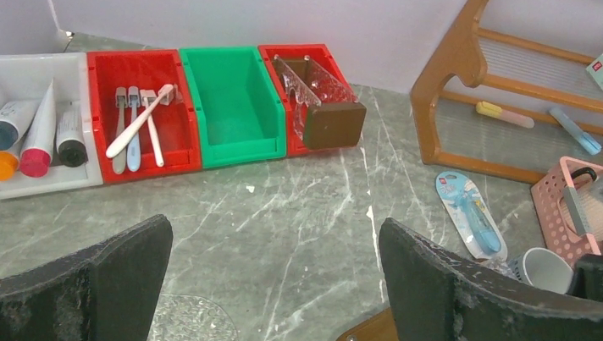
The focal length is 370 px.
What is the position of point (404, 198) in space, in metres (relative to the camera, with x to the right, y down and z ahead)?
(0.159, 0.043, 0.570)

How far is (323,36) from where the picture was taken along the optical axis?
635 mm

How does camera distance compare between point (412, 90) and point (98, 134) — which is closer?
point (98, 134)

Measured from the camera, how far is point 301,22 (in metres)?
0.614

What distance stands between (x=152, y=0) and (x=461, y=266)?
0.638 metres

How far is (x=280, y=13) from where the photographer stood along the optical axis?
0.602 m

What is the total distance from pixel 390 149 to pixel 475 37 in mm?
207

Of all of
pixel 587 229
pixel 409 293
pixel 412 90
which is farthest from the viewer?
pixel 412 90

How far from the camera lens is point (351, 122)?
48.2 centimetres

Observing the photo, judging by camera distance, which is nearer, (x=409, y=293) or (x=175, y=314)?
(x=409, y=293)

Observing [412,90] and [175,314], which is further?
[412,90]

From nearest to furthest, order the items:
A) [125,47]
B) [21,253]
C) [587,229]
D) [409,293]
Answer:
[409,293]
[21,253]
[587,229]
[125,47]

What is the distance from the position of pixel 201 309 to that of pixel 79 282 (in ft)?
1.155

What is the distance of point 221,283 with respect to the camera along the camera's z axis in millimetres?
426

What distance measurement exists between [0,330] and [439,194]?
1.958 ft

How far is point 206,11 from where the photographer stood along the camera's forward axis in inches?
23.52

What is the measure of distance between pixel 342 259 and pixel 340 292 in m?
0.045

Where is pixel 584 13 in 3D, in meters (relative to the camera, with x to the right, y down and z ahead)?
(0.452, -0.251, 0.601)

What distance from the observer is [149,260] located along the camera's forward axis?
0.123m

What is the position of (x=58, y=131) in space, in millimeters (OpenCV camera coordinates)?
(-295, -47, 432)

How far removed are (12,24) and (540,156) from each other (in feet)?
2.958

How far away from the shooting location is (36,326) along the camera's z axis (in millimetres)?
67

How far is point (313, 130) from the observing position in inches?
18.54
